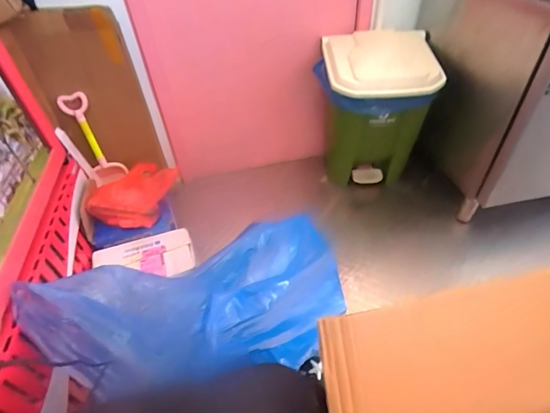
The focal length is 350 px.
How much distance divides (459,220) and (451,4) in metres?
0.78

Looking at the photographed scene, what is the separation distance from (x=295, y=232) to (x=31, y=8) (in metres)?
0.99

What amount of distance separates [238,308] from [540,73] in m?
0.98

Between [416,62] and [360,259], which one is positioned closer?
[416,62]

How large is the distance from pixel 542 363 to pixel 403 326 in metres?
0.19

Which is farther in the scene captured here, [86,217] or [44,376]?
[86,217]

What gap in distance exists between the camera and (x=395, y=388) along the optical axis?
0.45 meters

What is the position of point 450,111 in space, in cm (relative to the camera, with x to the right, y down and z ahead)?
(71.6, -38.6, 141.4)

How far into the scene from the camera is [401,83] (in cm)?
113.0

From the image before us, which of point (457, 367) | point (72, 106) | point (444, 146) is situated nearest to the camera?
point (457, 367)

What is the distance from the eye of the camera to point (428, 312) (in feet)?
1.47

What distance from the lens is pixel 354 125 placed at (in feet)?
4.20

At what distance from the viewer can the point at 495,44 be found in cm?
112.6

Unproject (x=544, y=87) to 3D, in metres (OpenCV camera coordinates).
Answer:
(0.708, -0.313, 0.912)

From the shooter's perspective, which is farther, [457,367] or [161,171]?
[161,171]

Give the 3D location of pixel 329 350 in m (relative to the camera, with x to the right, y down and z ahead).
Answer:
(0.070, 0.187, 0.451)

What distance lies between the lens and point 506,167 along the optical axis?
1.09 meters

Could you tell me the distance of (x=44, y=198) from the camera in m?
0.92

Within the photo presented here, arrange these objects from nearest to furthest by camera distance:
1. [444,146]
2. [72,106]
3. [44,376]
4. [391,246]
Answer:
[44,376] → [72,106] → [391,246] → [444,146]

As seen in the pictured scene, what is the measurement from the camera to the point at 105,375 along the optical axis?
0.68m

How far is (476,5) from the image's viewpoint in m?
1.11

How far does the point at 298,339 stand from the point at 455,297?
464mm

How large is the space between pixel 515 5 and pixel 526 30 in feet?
0.26
